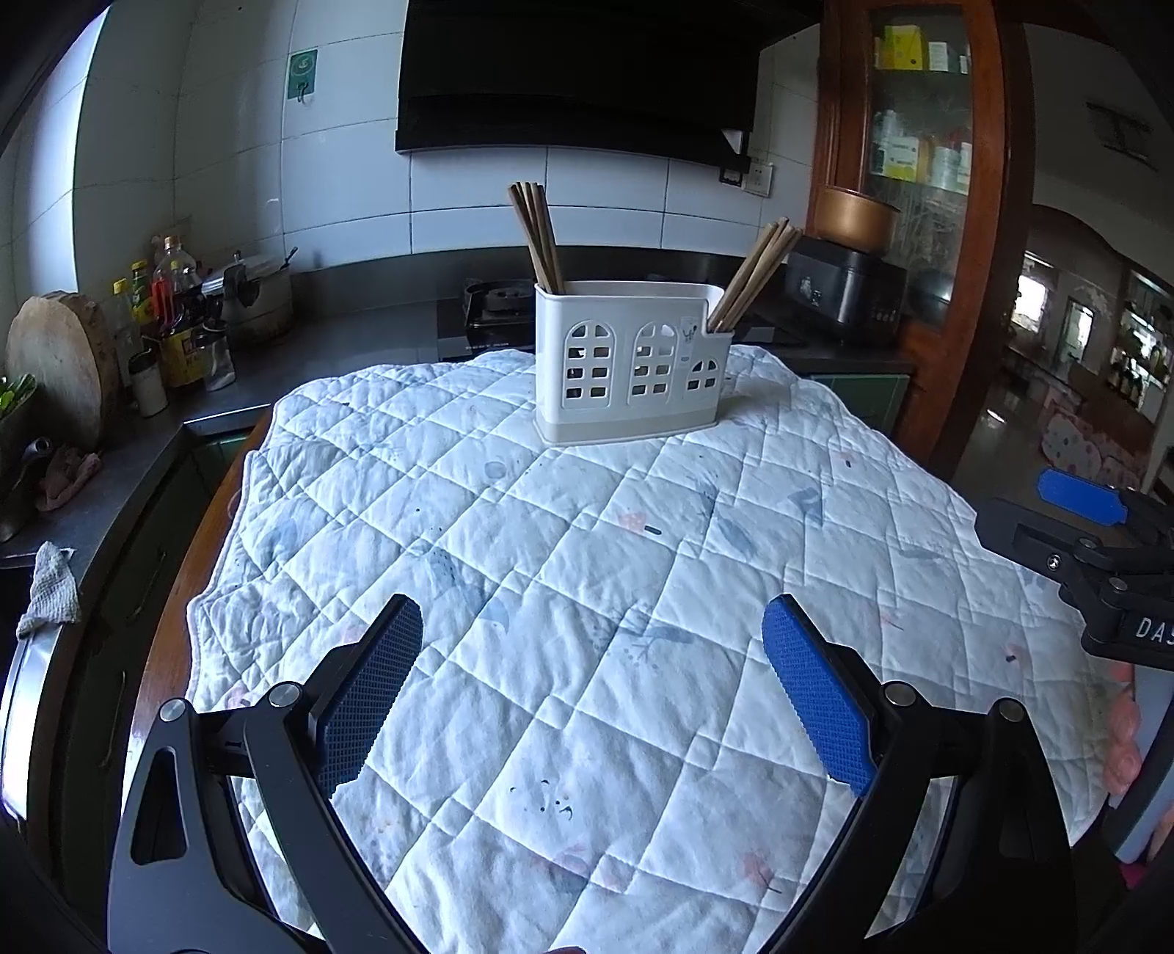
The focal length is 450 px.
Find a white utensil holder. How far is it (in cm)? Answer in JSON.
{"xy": [629, 362], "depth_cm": 39.7}
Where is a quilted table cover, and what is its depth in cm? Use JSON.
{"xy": [593, 763], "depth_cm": 18.7}
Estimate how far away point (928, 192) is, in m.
0.789
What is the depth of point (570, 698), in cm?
21.9
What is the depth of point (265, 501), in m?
0.330
